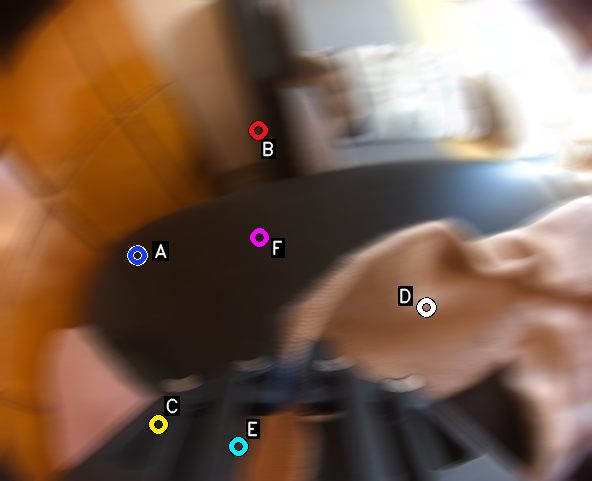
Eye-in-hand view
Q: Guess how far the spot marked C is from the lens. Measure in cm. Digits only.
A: 4.6
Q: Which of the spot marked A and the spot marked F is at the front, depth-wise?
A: spot marked F
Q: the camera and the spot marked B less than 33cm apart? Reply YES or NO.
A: NO.
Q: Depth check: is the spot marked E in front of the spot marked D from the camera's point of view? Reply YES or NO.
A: YES.
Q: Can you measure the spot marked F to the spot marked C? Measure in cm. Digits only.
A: 22.9
